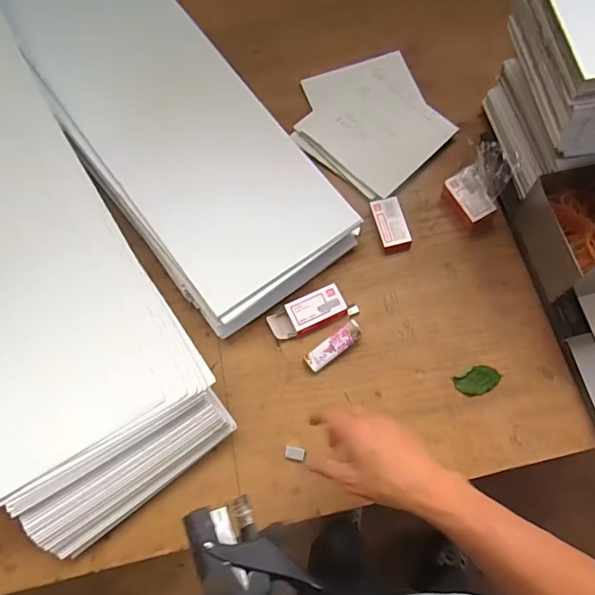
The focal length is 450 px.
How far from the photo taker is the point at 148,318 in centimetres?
51.2

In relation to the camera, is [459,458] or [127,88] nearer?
[459,458]

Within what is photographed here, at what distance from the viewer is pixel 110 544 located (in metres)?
0.492

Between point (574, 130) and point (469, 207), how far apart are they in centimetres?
14.6

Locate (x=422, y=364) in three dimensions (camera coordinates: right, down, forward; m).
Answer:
(0.153, 0.082, 0.519)

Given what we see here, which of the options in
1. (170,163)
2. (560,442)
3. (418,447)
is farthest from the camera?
(170,163)

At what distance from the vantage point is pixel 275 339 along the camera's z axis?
548mm

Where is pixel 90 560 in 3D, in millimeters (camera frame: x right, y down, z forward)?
(-217, 283, 485)

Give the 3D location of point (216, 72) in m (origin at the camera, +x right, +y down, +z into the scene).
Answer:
(-0.101, -0.297, 0.646)

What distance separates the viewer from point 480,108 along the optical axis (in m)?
0.634

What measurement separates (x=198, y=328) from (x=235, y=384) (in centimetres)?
8.4

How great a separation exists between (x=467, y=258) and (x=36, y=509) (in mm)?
556

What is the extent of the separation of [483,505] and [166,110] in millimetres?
602

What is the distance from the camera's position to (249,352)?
548 mm

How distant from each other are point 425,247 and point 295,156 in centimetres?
20.6

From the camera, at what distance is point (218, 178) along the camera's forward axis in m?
0.615

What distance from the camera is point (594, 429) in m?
0.453

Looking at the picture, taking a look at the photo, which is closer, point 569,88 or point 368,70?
point 569,88

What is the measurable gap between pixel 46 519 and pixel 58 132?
0.451m

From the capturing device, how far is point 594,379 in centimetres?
46.7

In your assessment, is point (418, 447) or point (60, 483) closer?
point (418, 447)

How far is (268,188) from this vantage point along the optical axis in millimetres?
603

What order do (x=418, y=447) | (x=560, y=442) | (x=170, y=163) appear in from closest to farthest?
(x=418, y=447), (x=560, y=442), (x=170, y=163)
